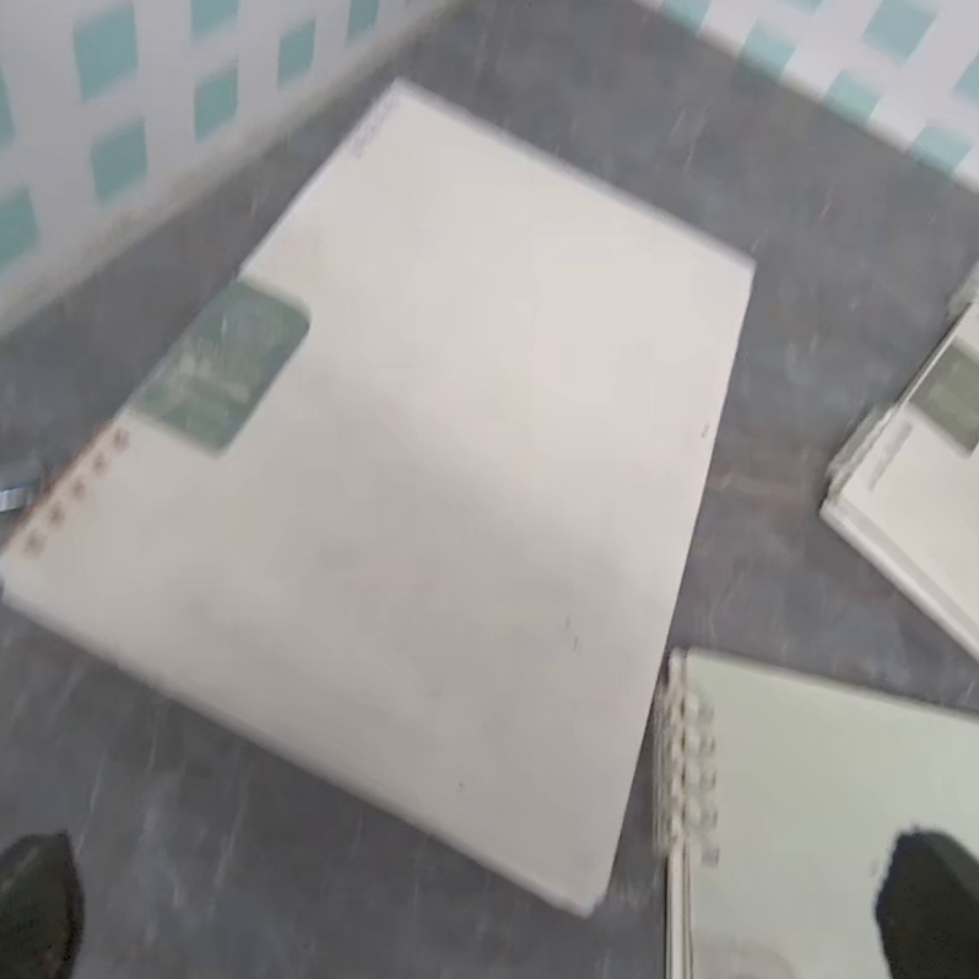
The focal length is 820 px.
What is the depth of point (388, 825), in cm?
22.2
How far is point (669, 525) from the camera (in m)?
0.286
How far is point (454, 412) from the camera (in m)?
0.288
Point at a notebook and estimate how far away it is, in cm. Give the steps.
Location: (369, 529)
Endpoints: (188, 331), (675, 593)
Size in the image = √((675 − 188)² + (593 − 331)²) = 553 px
Actual size ≈ 18.3 cm
Depth = focal length × actual size ÷ size in the image = 820 × 18.3 ÷ 553 = 27.1 cm
